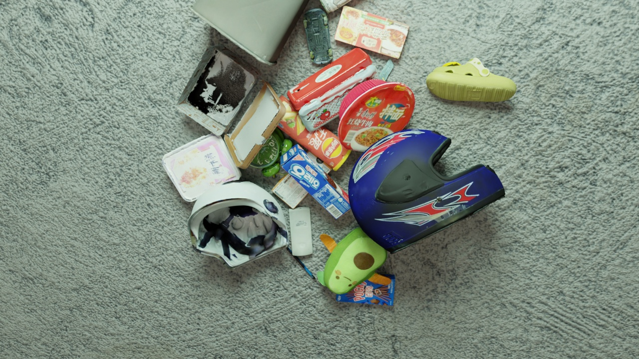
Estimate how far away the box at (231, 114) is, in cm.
105.7
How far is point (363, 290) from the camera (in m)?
1.23
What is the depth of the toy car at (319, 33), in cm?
103.1
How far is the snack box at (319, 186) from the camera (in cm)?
110.8
